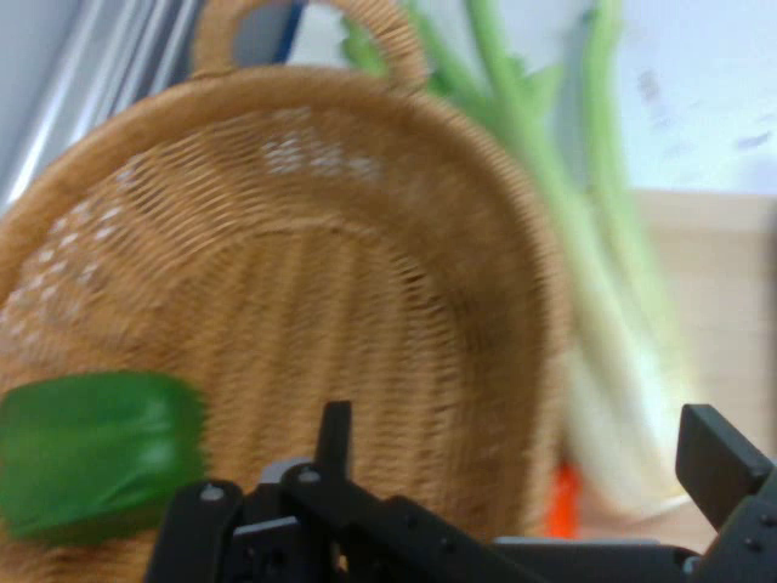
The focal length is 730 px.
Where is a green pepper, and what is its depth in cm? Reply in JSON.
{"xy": [95, 454], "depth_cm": 29.6}
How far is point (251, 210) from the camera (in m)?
0.390
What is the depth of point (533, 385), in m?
0.277
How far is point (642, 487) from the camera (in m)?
0.285
